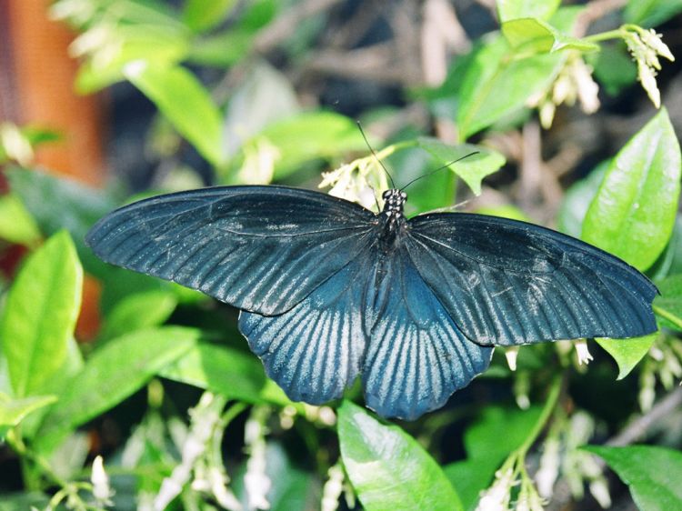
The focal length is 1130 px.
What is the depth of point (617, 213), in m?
0.24
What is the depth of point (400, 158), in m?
0.33
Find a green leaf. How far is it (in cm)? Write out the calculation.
Location: (114, 377)
Edges: (37, 434), (192, 328)
Span in the image = √((192 - 37)² + (434 - 328)²) = 188 px
True span ≈ 4.3 cm
Distance from the camera = focal length × true span / span in the image = 1130 × 4.3 / 188 = 25.8 cm
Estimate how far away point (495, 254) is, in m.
0.24
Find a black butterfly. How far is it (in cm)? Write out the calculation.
Location: (377, 286)
Edges: (91, 245), (655, 323)
Span in the image = √((655 - 91)² + (323 - 245)²) = 569 px
True span ≈ 12.3 cm
Distance from the camera = focal length × true span / span in the image = 1130 × 12.3 / 569 = 24.4 cm
